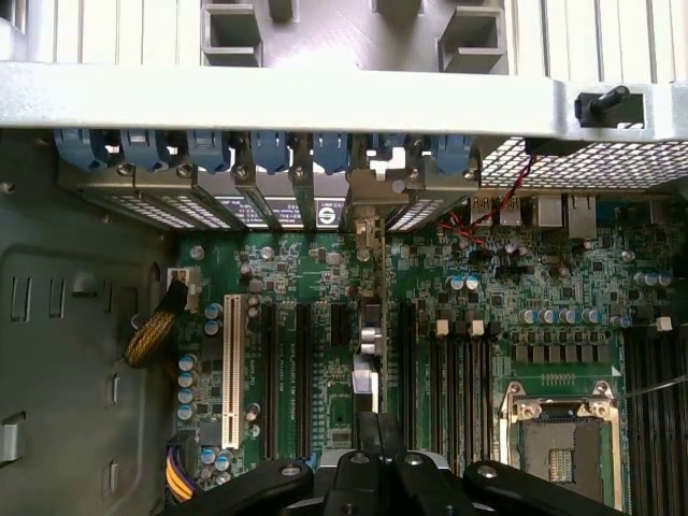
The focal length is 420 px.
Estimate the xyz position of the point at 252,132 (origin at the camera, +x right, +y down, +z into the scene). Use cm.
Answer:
(-2.9, -4.1, 13.4)

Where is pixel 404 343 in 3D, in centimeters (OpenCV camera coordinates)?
(3.6, 4.7, 25.0)

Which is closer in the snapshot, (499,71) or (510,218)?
(510,218)

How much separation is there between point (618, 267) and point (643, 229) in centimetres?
3.1

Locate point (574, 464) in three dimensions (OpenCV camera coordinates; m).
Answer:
(0.141, 0.123, 0.255)

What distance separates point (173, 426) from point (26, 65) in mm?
201

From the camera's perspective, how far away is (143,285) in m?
0.22

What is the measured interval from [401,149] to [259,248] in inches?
5.17

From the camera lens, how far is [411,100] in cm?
11.0

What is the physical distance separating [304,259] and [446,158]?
0.14 metres

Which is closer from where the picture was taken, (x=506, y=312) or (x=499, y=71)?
(x=506, y=312)

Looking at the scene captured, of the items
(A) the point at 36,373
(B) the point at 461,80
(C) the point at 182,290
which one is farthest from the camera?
(C) the point at 182,290

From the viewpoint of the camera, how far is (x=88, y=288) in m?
0.17

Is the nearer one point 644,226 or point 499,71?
point 644,226

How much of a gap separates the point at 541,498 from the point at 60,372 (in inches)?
6.19

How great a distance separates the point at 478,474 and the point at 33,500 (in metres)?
0.14

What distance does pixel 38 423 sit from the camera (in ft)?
0.46

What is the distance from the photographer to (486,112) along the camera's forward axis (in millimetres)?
111

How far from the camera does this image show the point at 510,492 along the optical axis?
0.301 ft

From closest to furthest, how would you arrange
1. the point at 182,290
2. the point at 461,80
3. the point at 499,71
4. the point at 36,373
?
the point at 461,80 < the point at 36,373 < the point at 182,290 < the point at 499,71

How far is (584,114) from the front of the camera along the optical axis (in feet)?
0.37

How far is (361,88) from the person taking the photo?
0.11 metres

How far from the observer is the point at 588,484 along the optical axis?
0.837 ft
